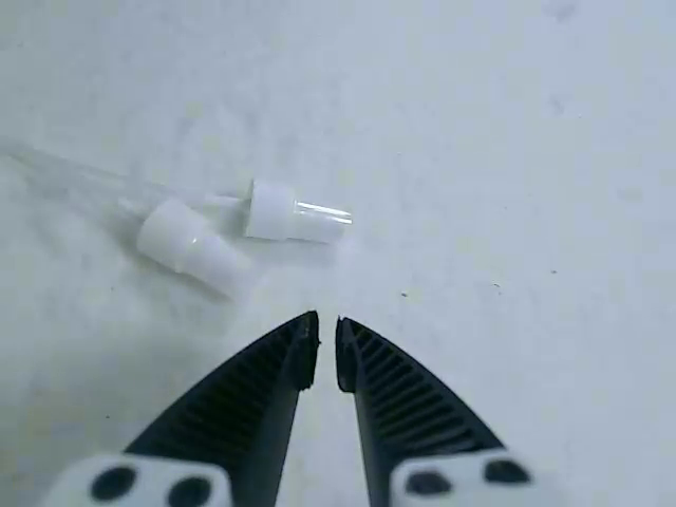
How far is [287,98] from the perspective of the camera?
0.833ft

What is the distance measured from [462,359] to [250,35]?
20.6cm

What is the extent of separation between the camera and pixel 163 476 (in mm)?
74

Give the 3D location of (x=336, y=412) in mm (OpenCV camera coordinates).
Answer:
(-5, 65, 195)

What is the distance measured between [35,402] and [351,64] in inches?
8.84

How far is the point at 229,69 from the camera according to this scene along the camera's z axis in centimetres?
25.5

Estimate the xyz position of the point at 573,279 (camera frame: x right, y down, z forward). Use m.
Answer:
(0.120, 0.014, 0.256)

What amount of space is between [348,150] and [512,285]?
0.110 metres

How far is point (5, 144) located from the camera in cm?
20.3

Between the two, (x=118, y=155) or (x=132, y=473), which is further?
(x=118, y=155)

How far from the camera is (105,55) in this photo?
238mm

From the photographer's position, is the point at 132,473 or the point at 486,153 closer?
the point at 132,473

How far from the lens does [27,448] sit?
0.159 meters

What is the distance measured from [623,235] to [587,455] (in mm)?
130

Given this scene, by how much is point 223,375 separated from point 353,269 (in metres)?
0.117

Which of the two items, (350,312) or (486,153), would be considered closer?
(350,312)

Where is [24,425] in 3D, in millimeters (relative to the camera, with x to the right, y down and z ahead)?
(-110, 58, 161)

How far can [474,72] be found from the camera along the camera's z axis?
30.3 centimetres

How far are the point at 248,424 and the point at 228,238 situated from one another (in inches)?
5.12

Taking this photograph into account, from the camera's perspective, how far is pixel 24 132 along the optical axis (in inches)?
8.15

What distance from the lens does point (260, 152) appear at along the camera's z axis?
0.235 meters

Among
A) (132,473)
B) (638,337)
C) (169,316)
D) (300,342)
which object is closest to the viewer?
(132,473)

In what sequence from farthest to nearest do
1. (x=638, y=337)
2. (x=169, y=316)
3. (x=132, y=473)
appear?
1. (x=638, y=337)
2. (x=169, y=316)
3. (x=132, y=473)
